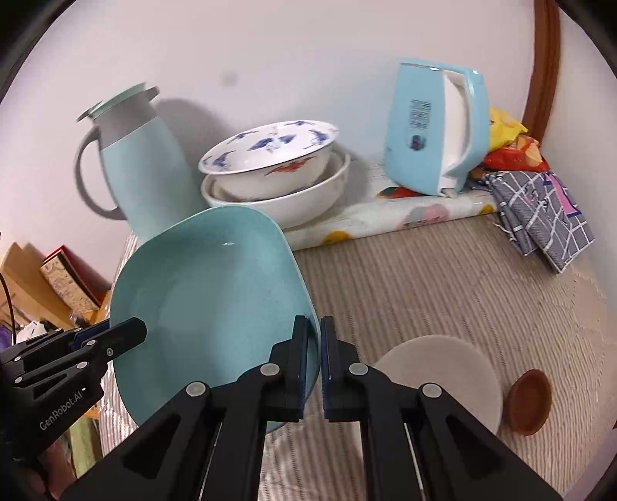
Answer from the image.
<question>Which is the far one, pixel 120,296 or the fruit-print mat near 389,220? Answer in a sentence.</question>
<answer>As for pixel 120,296 and the fruit-print mat near 389,220, the farther away is the fruit-print mat near 389,220.</answer>
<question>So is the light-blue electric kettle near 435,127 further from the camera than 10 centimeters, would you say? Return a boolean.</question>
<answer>True</answer>
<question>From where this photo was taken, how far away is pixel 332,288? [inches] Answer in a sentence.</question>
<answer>Pixel 332,288 has a depth from the camera of 10 inches.</answer>
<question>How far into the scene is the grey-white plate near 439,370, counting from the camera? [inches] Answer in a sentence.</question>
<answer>The distance from the camera to the grey-white plate near 439,370 is 7 inches.</answer>
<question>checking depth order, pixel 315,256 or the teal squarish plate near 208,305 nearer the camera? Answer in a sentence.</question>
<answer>Comparing pixel 315,256 with the teal squarish plate near 208,305, the nearer to the camera is the teal squarish plate near 208,305.</answer>
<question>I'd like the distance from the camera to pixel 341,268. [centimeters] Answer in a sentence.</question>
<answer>The distance from the camera to pixel 341,268 is 27 centimeters.</answer>
